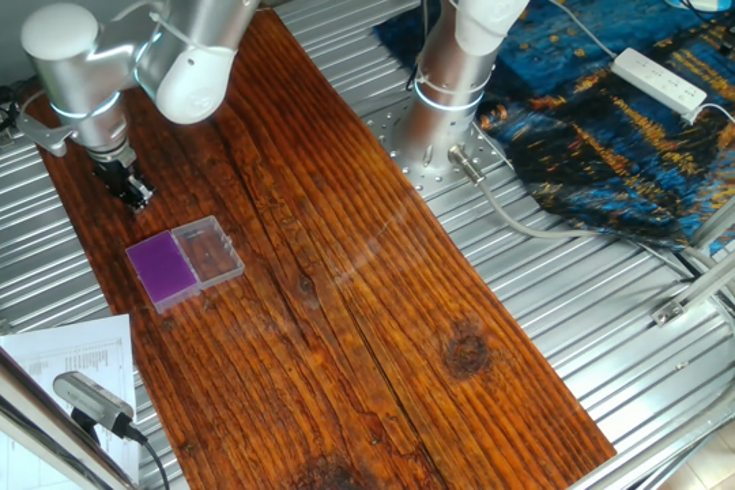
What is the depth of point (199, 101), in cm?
81.4
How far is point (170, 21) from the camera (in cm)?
77.3
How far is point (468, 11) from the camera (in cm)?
91.0
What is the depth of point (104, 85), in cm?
85.3
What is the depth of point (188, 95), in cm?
79.6
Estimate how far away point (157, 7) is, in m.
0.834
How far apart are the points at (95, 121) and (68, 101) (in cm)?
5.4
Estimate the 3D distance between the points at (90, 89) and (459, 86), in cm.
59.3
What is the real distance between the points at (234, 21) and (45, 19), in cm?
22.4
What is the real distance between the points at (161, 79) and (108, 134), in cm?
17.8
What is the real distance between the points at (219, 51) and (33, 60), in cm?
23.9
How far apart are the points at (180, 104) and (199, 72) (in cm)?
4.8
